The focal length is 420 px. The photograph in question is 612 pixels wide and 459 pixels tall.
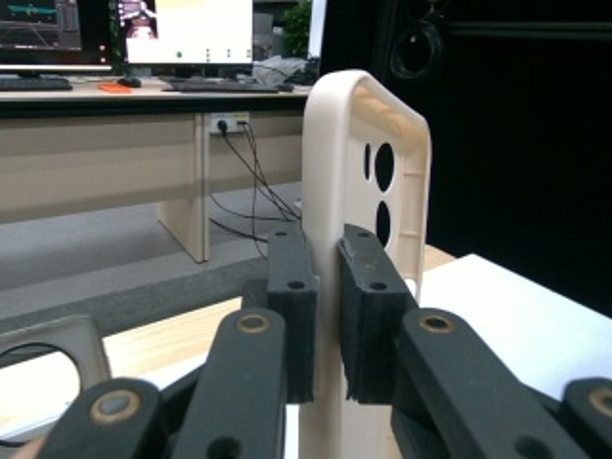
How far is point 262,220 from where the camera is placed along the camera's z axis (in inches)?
90.72

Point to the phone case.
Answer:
[364,134]

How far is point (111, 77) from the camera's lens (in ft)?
5.46

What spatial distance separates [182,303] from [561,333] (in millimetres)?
1351

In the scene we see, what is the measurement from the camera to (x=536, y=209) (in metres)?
1.14

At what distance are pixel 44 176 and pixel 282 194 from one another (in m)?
1.12

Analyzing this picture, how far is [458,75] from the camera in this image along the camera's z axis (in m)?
1.23

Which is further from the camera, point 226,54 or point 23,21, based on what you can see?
point 226,54

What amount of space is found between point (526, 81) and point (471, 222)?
1.374 feet

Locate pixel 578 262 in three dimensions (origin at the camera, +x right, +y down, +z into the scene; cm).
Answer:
(69.4, 8.6, 109.0)

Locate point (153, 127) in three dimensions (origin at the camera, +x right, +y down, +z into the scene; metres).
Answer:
(-0.568, -0.381, 1.516)

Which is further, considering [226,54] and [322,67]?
[226,54]

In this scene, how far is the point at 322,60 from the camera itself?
1.36 meters

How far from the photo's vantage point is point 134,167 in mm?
1544

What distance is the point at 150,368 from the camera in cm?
42.1

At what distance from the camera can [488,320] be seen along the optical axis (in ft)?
1.70

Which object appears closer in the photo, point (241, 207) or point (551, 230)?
point (551, 230)

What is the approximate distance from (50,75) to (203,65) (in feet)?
2.03
